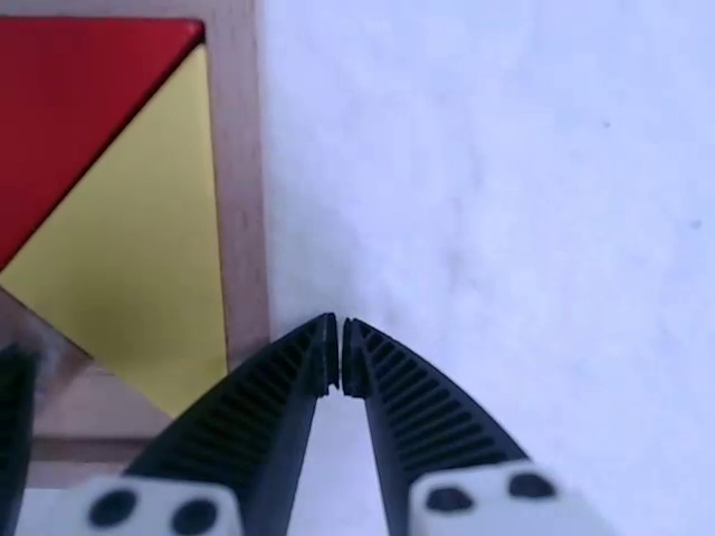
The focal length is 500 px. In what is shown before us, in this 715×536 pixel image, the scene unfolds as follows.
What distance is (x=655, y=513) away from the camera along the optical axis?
141 millimetres

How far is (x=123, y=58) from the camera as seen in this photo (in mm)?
92

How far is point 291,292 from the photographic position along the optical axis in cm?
11.8

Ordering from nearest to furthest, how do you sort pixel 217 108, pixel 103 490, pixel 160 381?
pixel 103 490 → pixel 217 108 → pixel 160 381

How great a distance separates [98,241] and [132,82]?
0.033 meters

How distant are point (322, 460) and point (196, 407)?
0.174 feet

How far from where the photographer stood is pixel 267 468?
0.082 meters

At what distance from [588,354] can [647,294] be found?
0.020 metres

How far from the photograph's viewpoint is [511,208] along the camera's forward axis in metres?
0.110

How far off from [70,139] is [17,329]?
2.05 inches

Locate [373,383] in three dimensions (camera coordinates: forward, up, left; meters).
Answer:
(0.100, -0.023, -0.001)

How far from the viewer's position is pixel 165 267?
107 millimetres

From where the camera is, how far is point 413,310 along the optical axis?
11.9cm

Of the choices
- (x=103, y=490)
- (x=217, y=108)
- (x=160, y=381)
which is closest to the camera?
(x=103, y=490)

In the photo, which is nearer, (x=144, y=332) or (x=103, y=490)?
(x=103, y=490)

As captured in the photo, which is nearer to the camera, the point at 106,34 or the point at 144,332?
the point at 106,34

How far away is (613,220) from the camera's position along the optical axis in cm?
11.1

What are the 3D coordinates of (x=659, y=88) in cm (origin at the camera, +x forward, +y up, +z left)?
(10.1, 3.6, -5.8)

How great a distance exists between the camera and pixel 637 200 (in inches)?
4.31

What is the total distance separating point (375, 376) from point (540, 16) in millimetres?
77

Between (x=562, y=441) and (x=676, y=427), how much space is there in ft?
0.096

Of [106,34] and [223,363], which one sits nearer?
[106,34]

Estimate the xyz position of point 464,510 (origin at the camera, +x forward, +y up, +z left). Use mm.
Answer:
(69, -33, -13)
